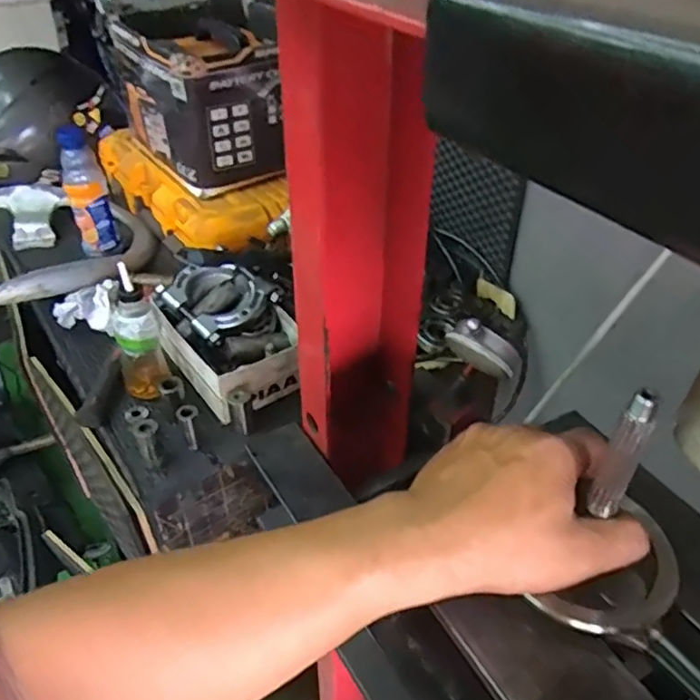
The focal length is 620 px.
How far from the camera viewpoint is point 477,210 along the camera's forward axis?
0.88 meters

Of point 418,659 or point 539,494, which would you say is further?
point 418,659

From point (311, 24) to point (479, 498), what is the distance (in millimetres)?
265

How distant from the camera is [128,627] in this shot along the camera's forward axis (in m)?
0.30

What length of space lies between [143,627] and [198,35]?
1.02 metres

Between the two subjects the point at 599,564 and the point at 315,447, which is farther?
the point at 315,447

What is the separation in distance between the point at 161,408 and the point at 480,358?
0.51 metres

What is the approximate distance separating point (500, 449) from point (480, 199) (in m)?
0.58

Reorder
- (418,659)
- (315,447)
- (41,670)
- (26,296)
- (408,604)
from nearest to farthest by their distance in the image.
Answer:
(41,670)
(408,604)
(418,659)
(315,447)
(26,296)

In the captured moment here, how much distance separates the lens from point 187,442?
73.3cm

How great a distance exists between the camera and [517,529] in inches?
12.72

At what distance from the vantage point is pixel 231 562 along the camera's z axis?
32.2 cm

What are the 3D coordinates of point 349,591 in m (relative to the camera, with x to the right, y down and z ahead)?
(0.000, 0.121, 0.309)

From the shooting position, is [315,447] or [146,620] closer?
[146,620]

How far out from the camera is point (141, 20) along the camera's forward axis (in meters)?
1.03

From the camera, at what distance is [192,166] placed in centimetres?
97.5

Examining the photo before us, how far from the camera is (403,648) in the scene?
16.92 inches

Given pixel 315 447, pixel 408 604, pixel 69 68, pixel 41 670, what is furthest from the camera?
pixel 69 68

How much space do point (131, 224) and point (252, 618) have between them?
0.93 m

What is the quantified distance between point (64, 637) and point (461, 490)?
0.21 meters

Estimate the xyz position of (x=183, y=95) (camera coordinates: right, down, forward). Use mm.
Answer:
(-245, -374, 911)

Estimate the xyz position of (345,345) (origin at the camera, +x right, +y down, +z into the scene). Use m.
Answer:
(-0.004, -0.004, 0.549)

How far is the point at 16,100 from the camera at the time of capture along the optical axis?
107.9 cm
